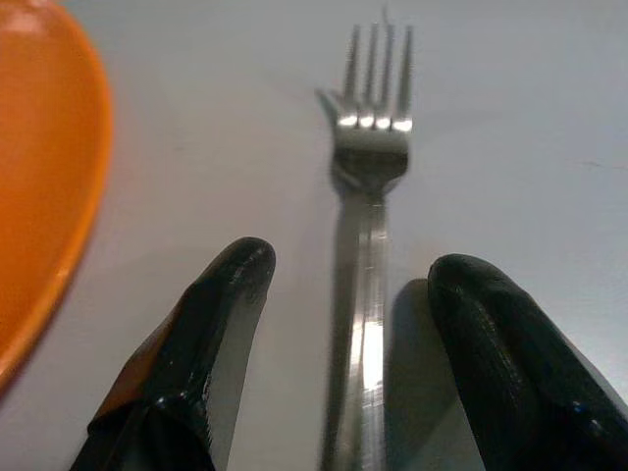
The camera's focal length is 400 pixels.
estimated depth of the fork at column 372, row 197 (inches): 4.7
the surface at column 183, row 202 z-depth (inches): 4.8
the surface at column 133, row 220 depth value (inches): 4.6
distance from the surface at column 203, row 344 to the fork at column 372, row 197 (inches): 2.8
